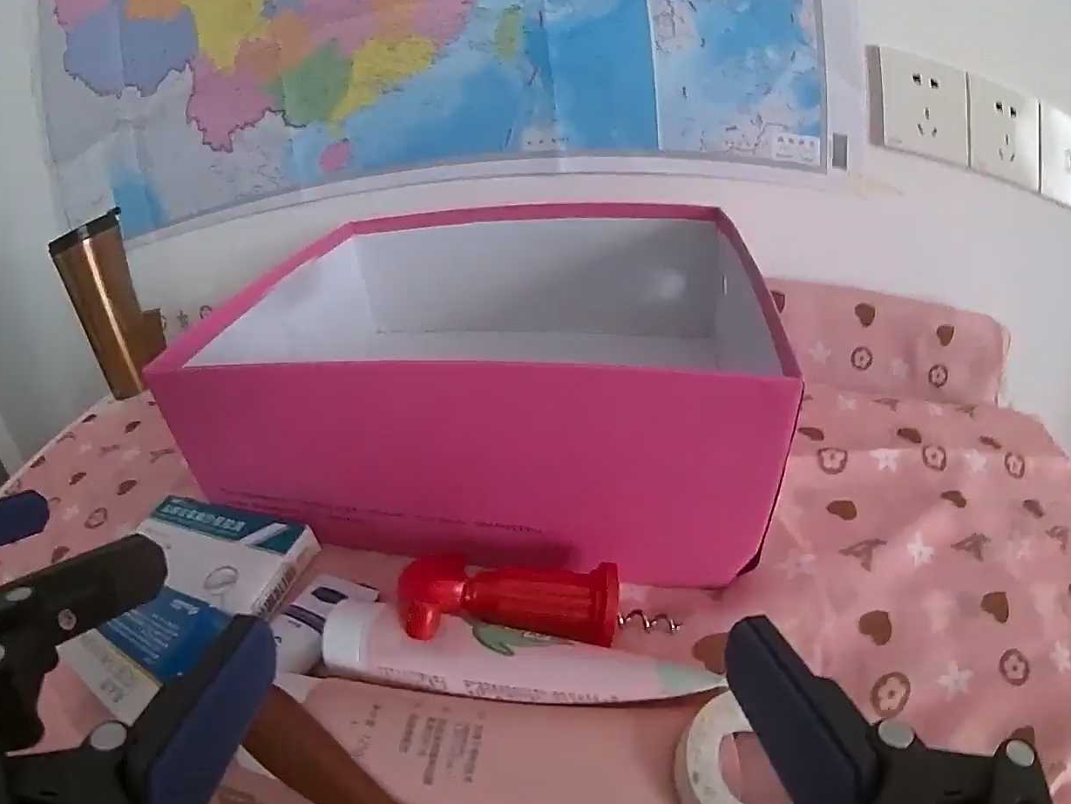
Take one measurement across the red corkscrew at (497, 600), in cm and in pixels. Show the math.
Physical span ≈ 8.0 cm
Endpoints: (396, 597), (618, 605)
Apparent span = √((618 - 396)² + (605 - 597)²) = 222 px
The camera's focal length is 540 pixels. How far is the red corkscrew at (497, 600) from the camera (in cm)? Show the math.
Distance = focal length × physical span / apparent span = 540 × 8.0 / 222 = 19.5 cm
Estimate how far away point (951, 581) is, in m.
0.200
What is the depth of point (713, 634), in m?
0.202
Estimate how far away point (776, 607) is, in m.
0.206
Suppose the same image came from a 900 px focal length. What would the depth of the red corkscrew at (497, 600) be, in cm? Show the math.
Distance = focal length × physical span / apparent span = 900 × 8.0 / 222 = 32.4 cm
